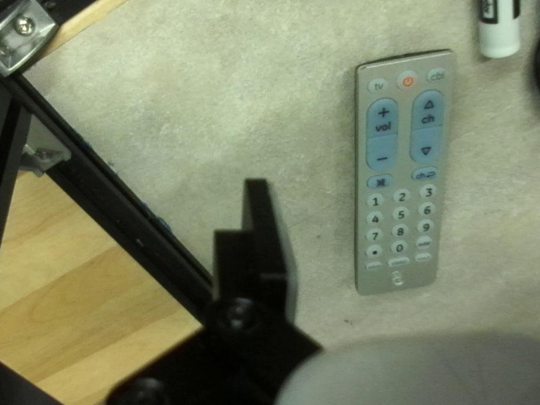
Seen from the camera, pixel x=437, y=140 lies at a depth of 339 mm.
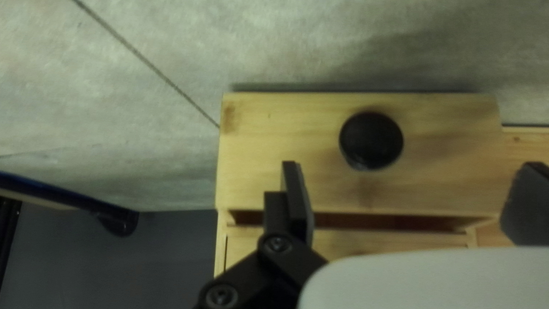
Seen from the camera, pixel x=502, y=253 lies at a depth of 83 mm.
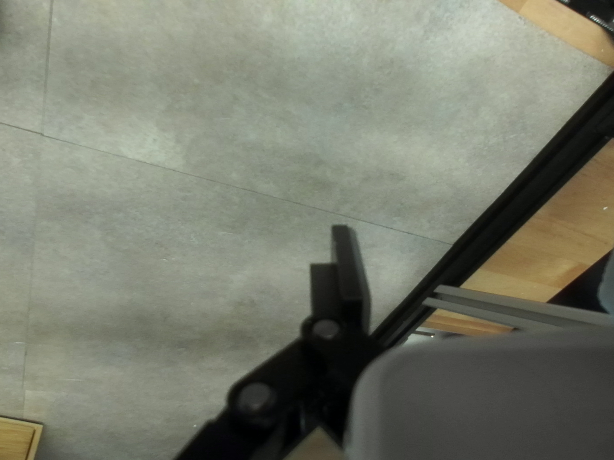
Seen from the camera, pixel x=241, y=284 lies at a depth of 385 mm.
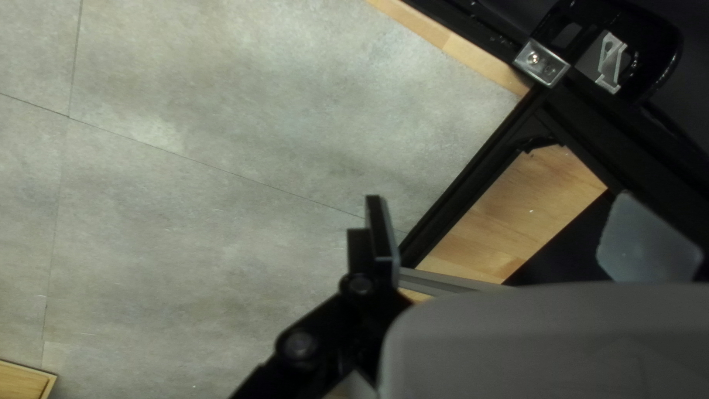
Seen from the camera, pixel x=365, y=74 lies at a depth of 294 mm.
